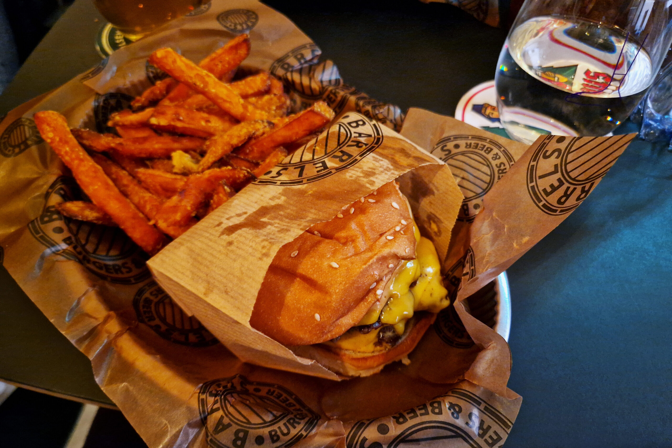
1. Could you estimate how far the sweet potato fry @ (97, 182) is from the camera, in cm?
27.7 centimetres.
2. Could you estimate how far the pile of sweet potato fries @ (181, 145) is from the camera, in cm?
30.7 centimetres.
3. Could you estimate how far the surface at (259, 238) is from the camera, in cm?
21.4 centimetres.
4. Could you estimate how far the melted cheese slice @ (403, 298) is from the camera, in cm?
24.9 centimetres.
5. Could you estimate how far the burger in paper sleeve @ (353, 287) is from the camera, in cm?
22.7 centimetres.
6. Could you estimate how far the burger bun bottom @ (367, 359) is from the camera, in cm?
26.1 centimetres.
